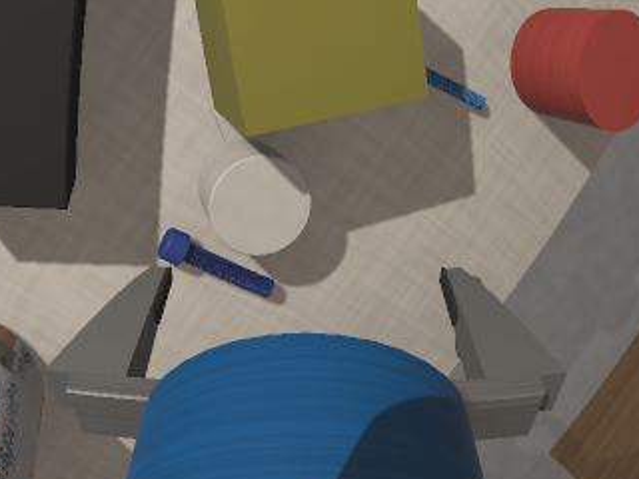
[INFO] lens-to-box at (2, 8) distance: 135 mm
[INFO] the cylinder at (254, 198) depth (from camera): 190 mm
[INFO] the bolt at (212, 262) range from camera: 213 mm
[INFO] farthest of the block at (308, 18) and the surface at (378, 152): the surface at (378, 152)
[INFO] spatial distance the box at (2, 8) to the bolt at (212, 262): 115 mm
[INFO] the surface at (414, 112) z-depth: 229 mm
